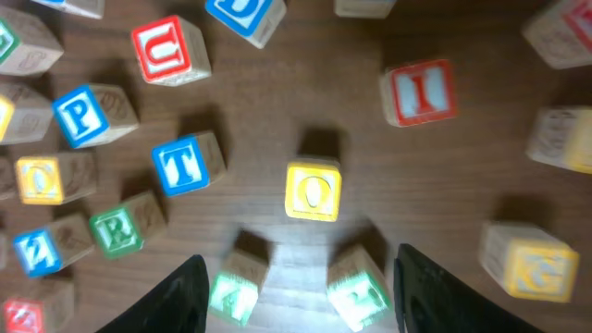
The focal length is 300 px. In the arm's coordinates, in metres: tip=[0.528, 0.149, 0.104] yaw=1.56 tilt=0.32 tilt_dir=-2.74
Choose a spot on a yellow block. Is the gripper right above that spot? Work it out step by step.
Yellow block: pixel (313, 184)
Spot straight below the gripper: (311, 208)
Error right in the picture: about 0.000 m
Error up in the picture: about 0.014 m
Picture right, in the arm's axes = (cos(yaw), sin(yaw)) = (cos(1.56), sin(1.56)) = (0.011, 1.000)
Picture up, in the arm's axes = (-sin(yaw), cos(yaw)) = (-1.000, 0.011)
Move = error right * picture right + error up * picture up = 0.000 * (0.011, 1.000) + 0.014 * (-1.000, 0.011) = (-0.014, 0.000) m
Goal = tip + move = (0.528, 0.149) + (-0.014, 0.000) = (0.514, 0.149) m
Length of the move = sqrt((-0.014)^2 + 0.000^2) = 0.014 m
Lined up (within 0.02 m)? 0.014 < 0.02, so yes
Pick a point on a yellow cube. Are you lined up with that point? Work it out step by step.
Yellow cube: pixel (529, 260)
Spot straight below the gripper: (311, 208)
Error right in the picture: about 0.118 m
Error up in the picture: about -0.025 m
Picture right, in the arm's axes = (cos(yaw), sin(yaw)) = (cos(1.56), sin(1.56)) = (0.011, 1.000)
Picture up, in the arm's axes = (-sin(yaw), cos(yaw)) = (-1.000, 0.011)
Move = error right * picture right + error up * picture up = 0.118 * (0.011, 1.000) + (-0.025) * (-1.000, 0.011) = (0.026, 0.118) m
Goal = tip + move = (0.528, 0.149) + (0.026, 0.118) = (0.554, 0.267) m
Length of the move = sqrt(0.026^2 + 0.118^2) = 0.121 m
Lined up (within 0.02 m)? 0.121 >= 0.02, so no
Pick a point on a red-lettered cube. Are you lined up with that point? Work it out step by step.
Red-lettered cube: pixel (169, 44)
Spot straight below the gripper: (311, 208)
Error right in the picture: about -0.080 m
Error up in the picture: about 0.091 m
Picture right, in the arm's axes = (cos(yaw), sin(yaw)) = (cos(1.56), sin(1.56)) = (0.011, 1.000)
Picture up, in the arm's axes = (-sin(yaw), cos(yaw)) = (-1.000, 0.011)
Move = error right * picture right + error up * picture up = -0.080 * (0.011, 1.000) + 0.091 * (-1.000, 0.011) = (-0.092, -0.079) m
Goal = tip + move = (0.528, 0.149) + (-0.092, -0.079) = (0.436, 0.070) m
Length of the move = sqrt((-0.092)^2 + (-0.079)^2) = 0.121 m
Lined up (within 0.02 m)? 0.121 >= 0.02, so no
